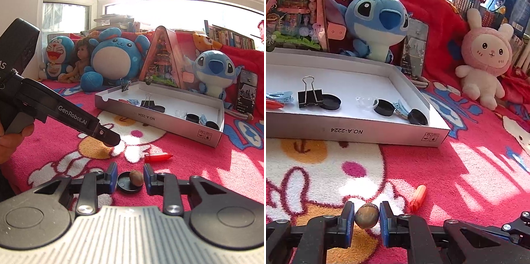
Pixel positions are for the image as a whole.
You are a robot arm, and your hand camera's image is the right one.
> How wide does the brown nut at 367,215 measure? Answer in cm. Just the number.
1.8
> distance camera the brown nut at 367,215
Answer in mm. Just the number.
140
